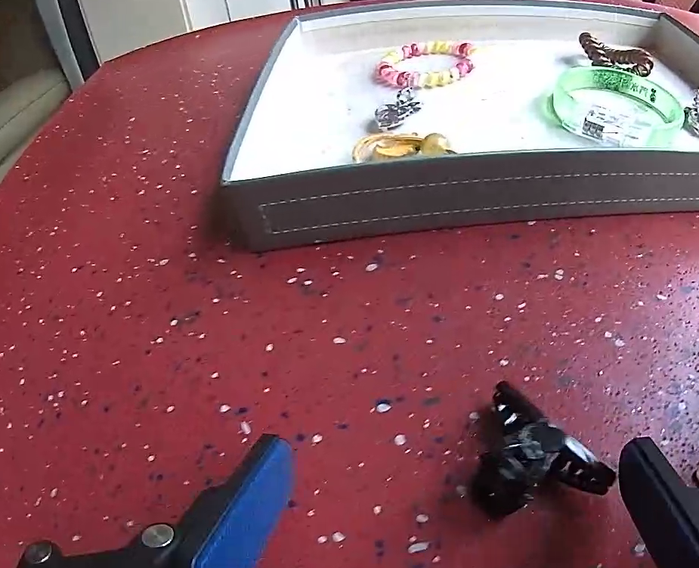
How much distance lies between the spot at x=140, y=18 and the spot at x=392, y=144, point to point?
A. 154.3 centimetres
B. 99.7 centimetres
B. 99.7 centimetres
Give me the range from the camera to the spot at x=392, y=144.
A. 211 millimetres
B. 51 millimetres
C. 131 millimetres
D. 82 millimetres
A. 211 millimetres
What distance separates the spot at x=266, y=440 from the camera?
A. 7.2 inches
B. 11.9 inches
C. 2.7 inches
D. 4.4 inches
D. 4.4 inches
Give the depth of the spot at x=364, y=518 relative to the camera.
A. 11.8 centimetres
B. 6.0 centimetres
A. 11.8 centimetres
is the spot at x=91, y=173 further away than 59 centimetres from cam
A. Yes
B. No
B. No
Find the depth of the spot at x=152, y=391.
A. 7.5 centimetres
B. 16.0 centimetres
B. 16.0 centimetres
